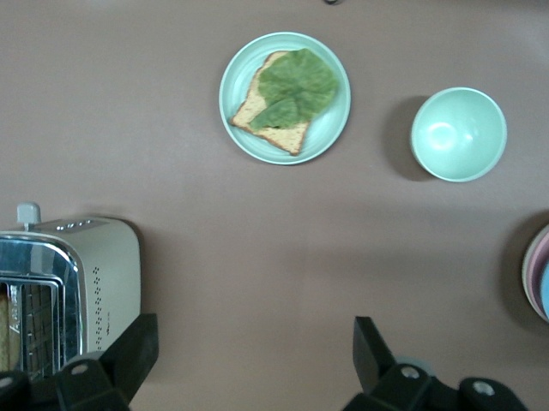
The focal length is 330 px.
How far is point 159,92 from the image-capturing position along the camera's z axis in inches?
21.24

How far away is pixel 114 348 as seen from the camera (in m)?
0.12

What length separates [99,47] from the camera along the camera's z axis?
53.5 centimetres

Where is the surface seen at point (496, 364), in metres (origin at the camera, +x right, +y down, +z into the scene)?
(0.379, 0.269, 0.571)

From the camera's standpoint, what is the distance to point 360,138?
0.54 m

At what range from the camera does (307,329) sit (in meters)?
0.57

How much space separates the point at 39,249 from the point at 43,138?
0.26 metres

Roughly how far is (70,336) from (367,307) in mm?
436

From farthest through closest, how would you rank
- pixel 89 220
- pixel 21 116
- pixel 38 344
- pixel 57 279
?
1. pixel 21 116
2. pixel 89 220
3. pixel 38 344
4. pixel 57 279

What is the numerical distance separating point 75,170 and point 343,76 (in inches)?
18.38

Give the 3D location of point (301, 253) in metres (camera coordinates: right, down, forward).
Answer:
(0.041, 0.075, 0.558)

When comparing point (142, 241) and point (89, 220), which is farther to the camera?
point (142, 241)

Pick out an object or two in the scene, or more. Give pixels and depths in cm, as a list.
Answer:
- toaster (69,282): 38.8 cm

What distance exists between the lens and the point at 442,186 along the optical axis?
1.790ft

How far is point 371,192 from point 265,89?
0.777ft

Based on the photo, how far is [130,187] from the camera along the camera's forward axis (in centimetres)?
55.4

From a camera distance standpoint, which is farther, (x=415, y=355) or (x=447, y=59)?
(x=415, y=355)

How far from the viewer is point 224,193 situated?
21.74 inches
